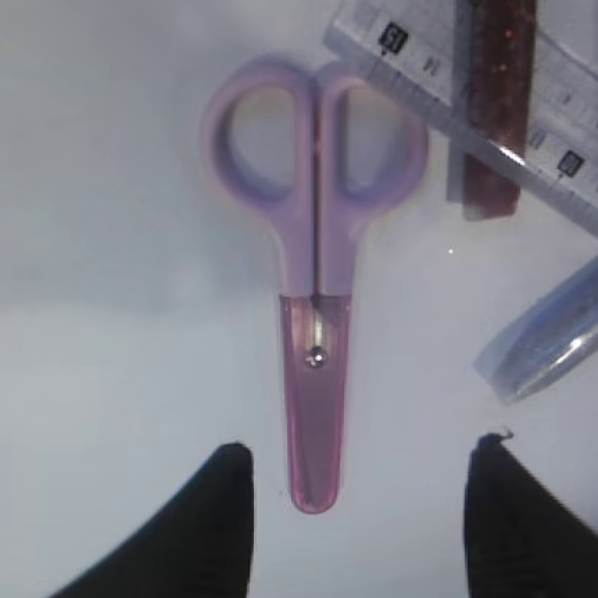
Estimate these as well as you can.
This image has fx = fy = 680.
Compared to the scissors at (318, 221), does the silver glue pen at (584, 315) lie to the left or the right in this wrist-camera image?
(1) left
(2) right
2
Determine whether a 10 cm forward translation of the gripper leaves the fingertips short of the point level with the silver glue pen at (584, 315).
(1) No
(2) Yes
1
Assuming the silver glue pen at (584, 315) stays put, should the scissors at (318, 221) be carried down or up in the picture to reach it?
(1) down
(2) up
1
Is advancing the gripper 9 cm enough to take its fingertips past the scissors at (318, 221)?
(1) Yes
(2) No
1
